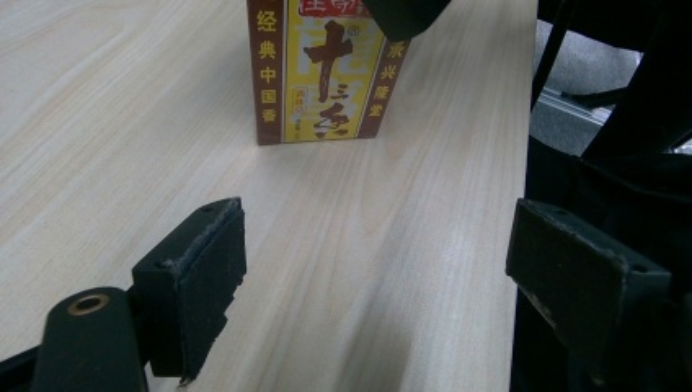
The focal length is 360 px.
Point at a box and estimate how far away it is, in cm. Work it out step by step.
Pixel: (327, 61)
Edge pixels: (253, 72), (400, 63)
Size in pixels = √((400 − 253)² + (72 − 63)²) = 147 px
Actual size ≈ 5.8 cm
Distance from the camera = focal length × actual size ÷ size in pixels = 360 × 5.8 ÷ 147 = 14.2 cm
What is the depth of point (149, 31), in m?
0.193
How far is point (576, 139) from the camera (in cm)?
109.9
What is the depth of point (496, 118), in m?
0.203
